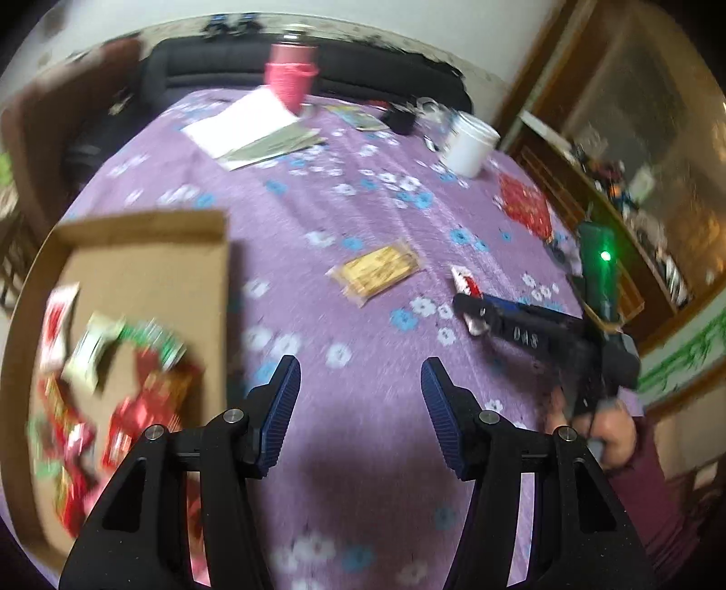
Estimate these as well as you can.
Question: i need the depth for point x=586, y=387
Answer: roughly 6.0 in

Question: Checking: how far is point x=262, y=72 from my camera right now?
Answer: roughly 38.5 in

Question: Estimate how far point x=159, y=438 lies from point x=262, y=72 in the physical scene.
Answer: roughly 59.7 in

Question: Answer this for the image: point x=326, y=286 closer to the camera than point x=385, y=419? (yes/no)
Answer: no

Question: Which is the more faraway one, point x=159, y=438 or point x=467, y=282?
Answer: point x=467, y=282

